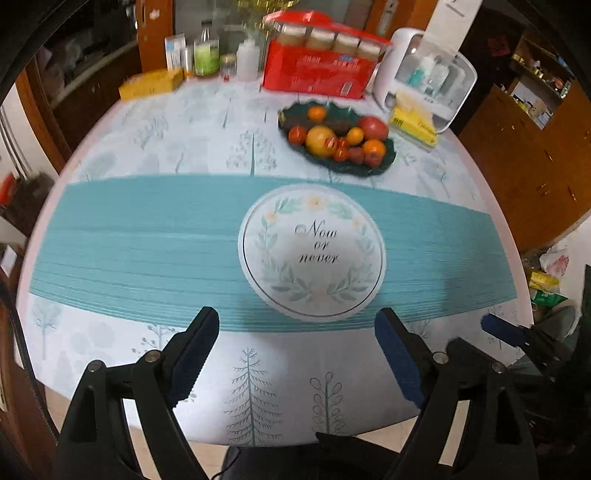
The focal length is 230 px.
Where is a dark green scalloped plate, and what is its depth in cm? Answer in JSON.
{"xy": [298, 110], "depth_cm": 42.1}
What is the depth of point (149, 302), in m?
0.229
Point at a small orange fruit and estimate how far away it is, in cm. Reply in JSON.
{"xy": [354, 137], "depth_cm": 38.5}
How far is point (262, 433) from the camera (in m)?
0.187
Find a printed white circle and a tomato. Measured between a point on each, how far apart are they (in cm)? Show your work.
Printed white circle: pixel (313, 252), depth ≈ 29.6 cm
Tomato: pixel (298, 134), depth ≈ 34.6 cm
Offset across the image ≈ 19.8 cm
Depth offset = 34.6 − 29.6 = 5.0 cm
Straight-line distance = √(offset across the image² + depth offset²) = √(19.8² + 5.0²) = 20.4 cm
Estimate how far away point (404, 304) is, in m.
0.284
